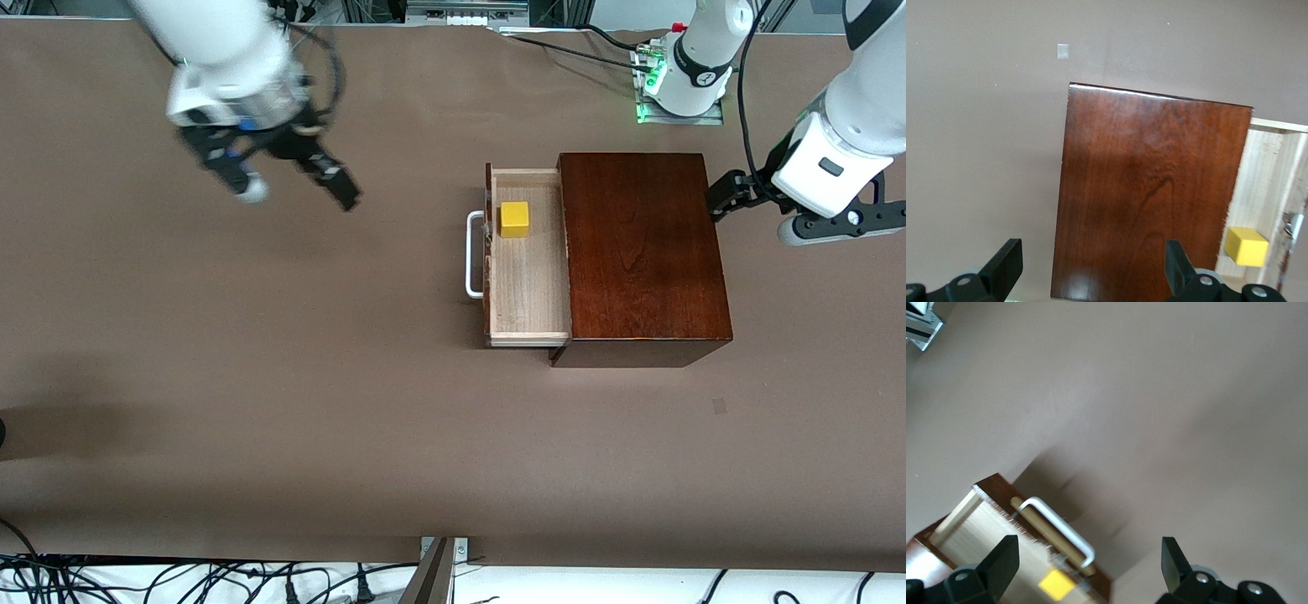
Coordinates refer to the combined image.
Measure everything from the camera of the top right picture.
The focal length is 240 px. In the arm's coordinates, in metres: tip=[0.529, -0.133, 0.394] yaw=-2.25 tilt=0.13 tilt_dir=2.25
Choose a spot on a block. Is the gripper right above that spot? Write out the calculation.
Block: pixel (1246, 245)
Going straight down, the gripper lands at: (1105, 168)
Offset right in the image ≈ 0.241 m
Offset up in the image ≈ -0.154 m
Image right, in the arm's axes = (cos(yaw), sin(yaw)) = (cos(-2.25), sin(-2.25)) = (-0.628, -0.778)
Image up, in the arm's axes = (-sin(yaw), cos(yaw)) = (0.778, -0.628)
Move = offset right · image right + offset up · image up = 0.241 · (-0.628, -0.778) + (-0.154) · (0.778, -0.628) = (-0.271, -0.091) m
New position = tip + move = (0.529, -0.133) + (-0.271, -0.091) = (0.258, -0.224) m
Length of the move = √((-0.271)² + (-0.091)²) = 0.286 m
Lined up (within 0.02 m)? 0.286 ≥ 0.02, so no
